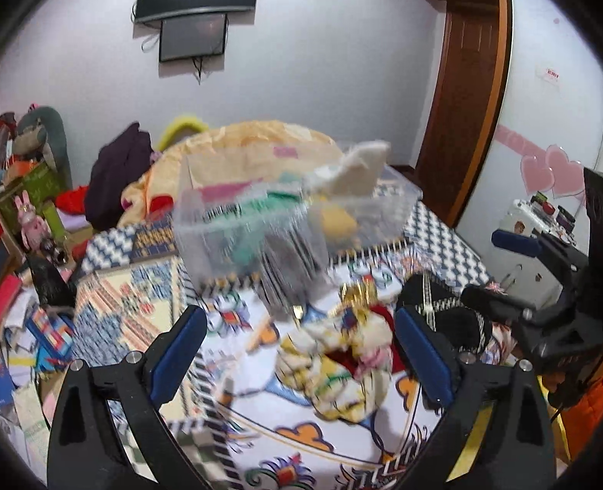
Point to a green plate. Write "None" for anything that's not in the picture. None
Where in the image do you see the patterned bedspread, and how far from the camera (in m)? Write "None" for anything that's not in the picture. (263, 409), 0.140m
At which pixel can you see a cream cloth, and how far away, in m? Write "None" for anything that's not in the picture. (359, 170), 0.263m
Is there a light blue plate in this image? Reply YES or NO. NO
